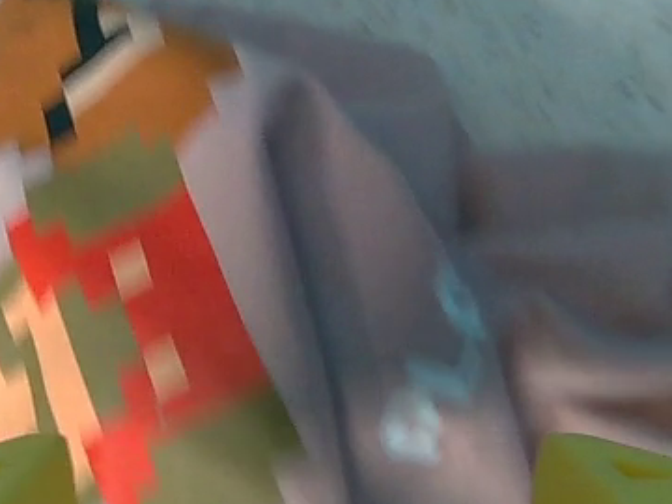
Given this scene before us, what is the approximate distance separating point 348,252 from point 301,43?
0.333ft

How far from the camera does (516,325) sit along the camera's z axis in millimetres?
148

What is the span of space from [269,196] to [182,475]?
0.169 feet

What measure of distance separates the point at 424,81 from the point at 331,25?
3.3 centimetres

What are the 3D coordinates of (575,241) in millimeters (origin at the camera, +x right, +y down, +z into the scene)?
(49, -2, 153)

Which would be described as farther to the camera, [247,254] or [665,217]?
[665,217]

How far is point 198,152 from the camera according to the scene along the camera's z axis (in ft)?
0.43

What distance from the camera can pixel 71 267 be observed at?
141mm

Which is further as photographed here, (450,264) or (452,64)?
(452,64)

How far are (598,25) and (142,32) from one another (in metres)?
0.12

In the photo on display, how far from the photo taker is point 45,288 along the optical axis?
0.14 metres

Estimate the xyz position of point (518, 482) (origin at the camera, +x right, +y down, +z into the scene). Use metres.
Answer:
(0.035, 0.044, 0.146)

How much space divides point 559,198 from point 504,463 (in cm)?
5.7

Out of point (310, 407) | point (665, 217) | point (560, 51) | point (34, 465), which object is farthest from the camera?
point (560, 51)

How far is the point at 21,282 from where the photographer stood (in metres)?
0.15

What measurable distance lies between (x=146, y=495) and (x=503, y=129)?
12.8cm

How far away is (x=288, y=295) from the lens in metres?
0.12

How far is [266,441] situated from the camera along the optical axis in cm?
12.4

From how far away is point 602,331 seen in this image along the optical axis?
153 mm

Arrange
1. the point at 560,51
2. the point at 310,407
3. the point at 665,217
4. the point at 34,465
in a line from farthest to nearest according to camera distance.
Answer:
the point at 560,51 > the point at 665,217 > the point at 310,407 > the point at 34,465

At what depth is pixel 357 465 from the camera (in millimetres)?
138

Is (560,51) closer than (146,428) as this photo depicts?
No

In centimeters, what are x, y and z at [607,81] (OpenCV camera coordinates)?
(7.1, -4.5, 19.3)
